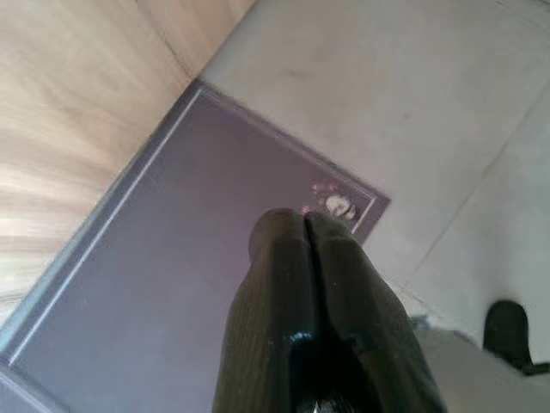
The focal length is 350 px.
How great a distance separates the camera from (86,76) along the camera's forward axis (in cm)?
42.6

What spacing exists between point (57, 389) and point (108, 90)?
1.909 ft

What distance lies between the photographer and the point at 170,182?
689 millimetres

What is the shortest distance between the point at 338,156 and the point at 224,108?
244 millimetres

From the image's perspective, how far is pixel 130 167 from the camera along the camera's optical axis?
0.65m

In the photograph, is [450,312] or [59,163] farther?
[450,312]

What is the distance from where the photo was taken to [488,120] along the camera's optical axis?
2.123 feet

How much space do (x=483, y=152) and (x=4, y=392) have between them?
3.359 ft

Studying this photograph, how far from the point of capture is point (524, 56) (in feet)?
2.15

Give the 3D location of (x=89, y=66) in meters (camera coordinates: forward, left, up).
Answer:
(0.423, 0.231, 0.165)

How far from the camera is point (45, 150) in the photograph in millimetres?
442

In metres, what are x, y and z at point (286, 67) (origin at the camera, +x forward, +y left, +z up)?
(0.696, -0.016, 0.268)

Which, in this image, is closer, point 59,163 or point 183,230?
point 59,163

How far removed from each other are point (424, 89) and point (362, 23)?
18.2 centimetres

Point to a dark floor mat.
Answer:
(171, 283)

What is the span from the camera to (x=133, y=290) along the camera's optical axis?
67.1 cm

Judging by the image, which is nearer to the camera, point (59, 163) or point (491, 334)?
point (59, 163)

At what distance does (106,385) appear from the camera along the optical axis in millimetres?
655
